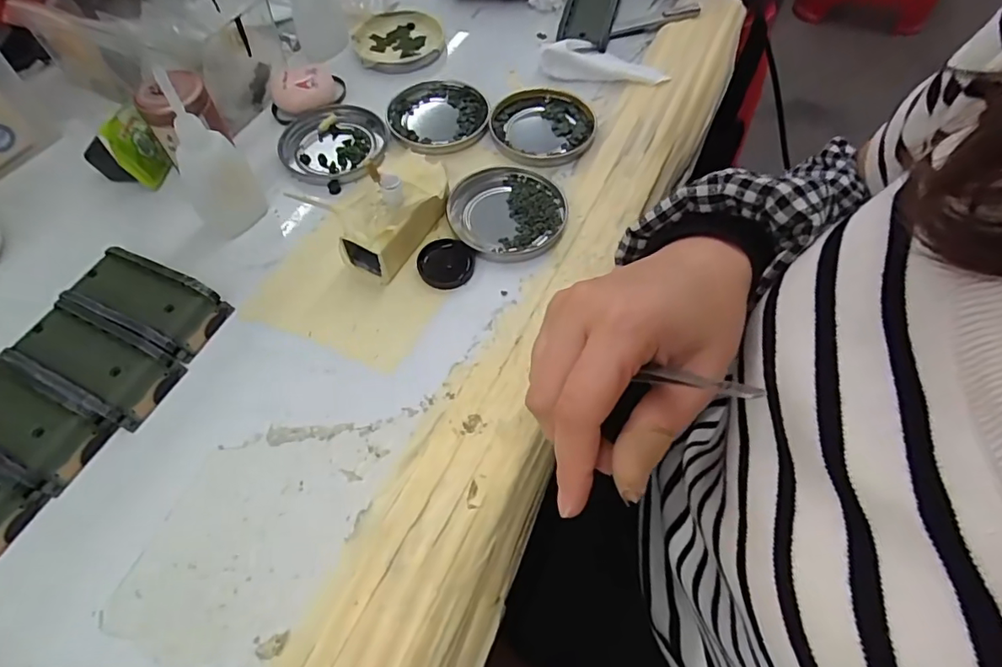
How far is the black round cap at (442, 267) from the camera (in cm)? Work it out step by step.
Edge pixels: (416, 264), (475, 264)
Actual span ≈ 3.7 cm
Span in pixels = 475 - 416 = 59 px
Focal length ≈ 540 px
Distance from the camera = focal length * actual span / span in pixels = 540 * 3.7 / 59 = 33.9 cm
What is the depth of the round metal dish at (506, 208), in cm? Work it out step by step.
Edge pixels: (445, 214), (567, 214)
Actual span ≈ 8.3 cm
Span in pixels = 567 - 445 = 122 px
Distance from the camera = focal length * actual span / span in pixels = 540 * 8.3 / 122 = 36.7 cm
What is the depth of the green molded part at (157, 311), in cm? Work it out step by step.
Edge pixels: (86, 273), (215, 332)
Actual span ≈ 8.6 cm
Span in pixels = sqrt((215 - 86)^2 + (332 - 273)^2) = 142 px
Distance from the camera = focal length * actual span / span in pixels = 540 * 8.6 / 142 = 32.7 cm
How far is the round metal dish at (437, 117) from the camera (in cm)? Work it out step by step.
Edge pixels: (386, 115), (489, 115)
Actual span ≈ 8.1 cm
Span in pixels = 489 - 386 = 103 px
Distance from the camera = focal length * actual span / span in pixels = 540 * 8.1 / 103 = 42.5 cm
